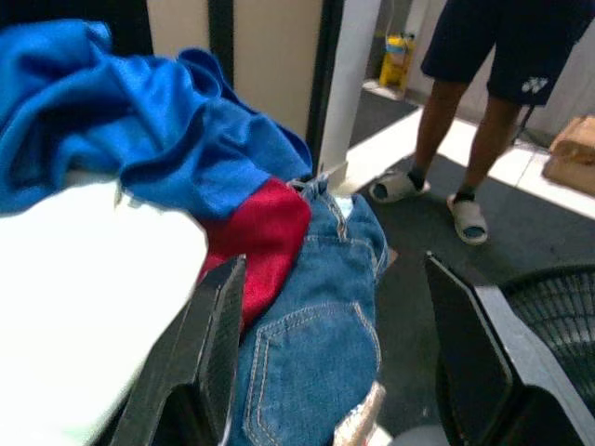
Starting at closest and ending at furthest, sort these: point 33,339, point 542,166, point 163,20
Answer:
1. point 33,339
2. point 163,20
3. point 542,166

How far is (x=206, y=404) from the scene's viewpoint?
0.068m

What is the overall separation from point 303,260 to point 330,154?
99.0 cm

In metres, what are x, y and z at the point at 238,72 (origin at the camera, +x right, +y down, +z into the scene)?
(-0.132, -0.326, 0.829)

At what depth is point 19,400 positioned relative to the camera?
0.486 ft

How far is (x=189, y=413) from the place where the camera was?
0.067 meters

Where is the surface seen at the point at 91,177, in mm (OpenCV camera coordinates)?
(-109, -21, 195)

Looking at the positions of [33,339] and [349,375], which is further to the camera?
[349,375]

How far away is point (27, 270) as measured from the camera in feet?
0.538

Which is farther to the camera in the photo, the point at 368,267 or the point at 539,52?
the point at 539,52

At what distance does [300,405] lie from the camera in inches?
7.58

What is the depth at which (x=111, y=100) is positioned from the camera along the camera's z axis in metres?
0.201

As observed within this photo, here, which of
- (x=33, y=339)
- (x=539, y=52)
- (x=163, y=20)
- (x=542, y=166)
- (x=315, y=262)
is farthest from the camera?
(x=542, y=166)

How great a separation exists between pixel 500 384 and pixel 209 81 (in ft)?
0.746

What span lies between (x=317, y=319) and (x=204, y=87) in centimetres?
16.4

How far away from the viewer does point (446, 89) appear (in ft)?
3.589

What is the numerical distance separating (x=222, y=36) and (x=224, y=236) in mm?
680

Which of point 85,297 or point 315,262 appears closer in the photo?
point 85,297

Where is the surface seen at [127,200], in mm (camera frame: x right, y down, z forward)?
(-88, -9, 191)

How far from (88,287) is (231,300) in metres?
0.109

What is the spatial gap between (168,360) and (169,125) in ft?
0.549

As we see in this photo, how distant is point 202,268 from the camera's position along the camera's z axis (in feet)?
0.649

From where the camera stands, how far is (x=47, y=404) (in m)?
0.150
